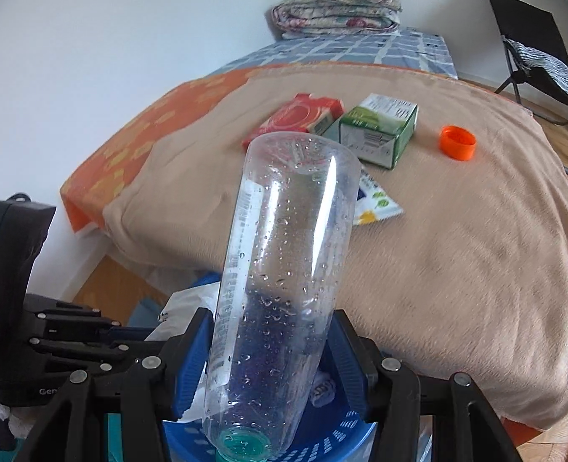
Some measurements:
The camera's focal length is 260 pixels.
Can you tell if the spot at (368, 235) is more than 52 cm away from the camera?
no
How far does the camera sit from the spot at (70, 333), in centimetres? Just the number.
13.1
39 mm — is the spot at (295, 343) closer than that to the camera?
no
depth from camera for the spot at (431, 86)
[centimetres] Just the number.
37.7
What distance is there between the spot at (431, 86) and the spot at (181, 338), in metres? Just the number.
0.538
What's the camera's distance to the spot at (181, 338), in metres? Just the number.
0.087
